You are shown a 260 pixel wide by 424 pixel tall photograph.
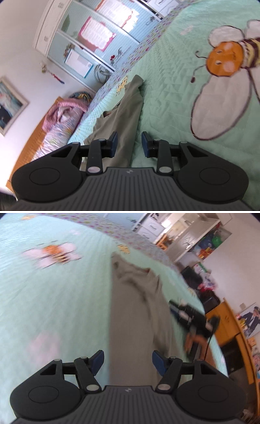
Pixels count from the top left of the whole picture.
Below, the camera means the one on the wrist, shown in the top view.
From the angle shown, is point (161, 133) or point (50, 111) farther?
point (50, 111)

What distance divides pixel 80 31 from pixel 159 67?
225.2cm

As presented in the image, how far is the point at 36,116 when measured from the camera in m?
1.55

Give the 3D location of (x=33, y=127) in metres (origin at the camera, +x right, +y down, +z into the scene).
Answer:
(-1.533, 0.334, 1.433)

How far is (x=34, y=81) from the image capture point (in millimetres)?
1758

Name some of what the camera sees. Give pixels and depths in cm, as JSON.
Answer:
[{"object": "green bee quilt", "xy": [170, 97], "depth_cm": 16.0}]

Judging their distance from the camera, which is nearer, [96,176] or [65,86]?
[96,176]

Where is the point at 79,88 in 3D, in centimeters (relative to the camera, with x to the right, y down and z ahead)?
(-111.3, -38.4, 245.2)

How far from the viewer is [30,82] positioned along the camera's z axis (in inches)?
66.87

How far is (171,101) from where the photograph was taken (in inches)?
6.01

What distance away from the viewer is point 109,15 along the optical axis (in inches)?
62.25

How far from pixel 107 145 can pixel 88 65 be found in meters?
2.48

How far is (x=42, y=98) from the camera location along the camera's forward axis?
5.763ft

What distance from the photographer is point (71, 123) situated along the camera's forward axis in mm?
1278

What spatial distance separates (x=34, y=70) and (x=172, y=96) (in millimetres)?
2724

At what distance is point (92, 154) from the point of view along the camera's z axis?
73mm

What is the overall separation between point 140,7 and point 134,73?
5.799 ft

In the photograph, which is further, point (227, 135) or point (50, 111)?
point (50, 111)
